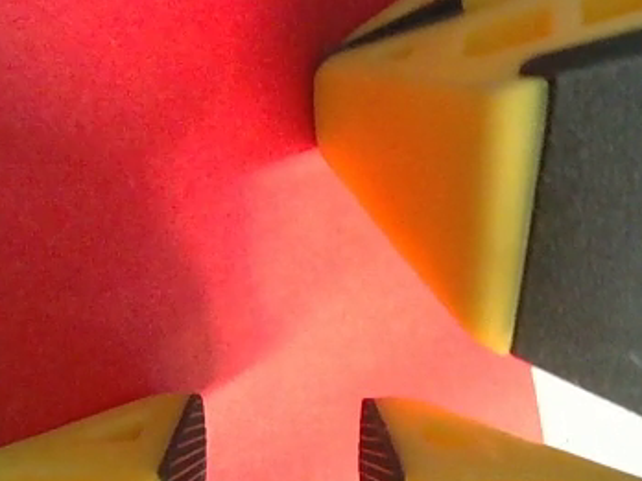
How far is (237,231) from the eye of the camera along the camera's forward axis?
9.5 cm

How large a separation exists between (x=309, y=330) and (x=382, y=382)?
0.082 feet

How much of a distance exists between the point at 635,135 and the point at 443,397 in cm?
9.2

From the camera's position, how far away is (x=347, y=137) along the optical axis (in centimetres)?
9.4

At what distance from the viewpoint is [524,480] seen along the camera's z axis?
0.072 m

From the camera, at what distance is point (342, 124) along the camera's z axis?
0.308 feet

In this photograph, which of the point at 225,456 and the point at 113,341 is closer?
the point at 113,341

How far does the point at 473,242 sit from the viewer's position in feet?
0.260

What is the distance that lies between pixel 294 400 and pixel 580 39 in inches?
2.69

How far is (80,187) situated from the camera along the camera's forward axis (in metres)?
0.075

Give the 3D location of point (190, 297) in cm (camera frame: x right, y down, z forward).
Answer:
(-1.7, 0.7, 9.1)

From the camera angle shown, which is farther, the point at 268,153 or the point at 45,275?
the point at 268,153

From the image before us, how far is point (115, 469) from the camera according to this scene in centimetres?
7.1

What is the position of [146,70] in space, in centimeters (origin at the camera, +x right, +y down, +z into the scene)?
(-1.9, -1.9, 7.8)

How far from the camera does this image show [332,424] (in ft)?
0.399

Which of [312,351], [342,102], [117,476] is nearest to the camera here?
[117,476]

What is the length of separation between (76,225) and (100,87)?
1.5 cm
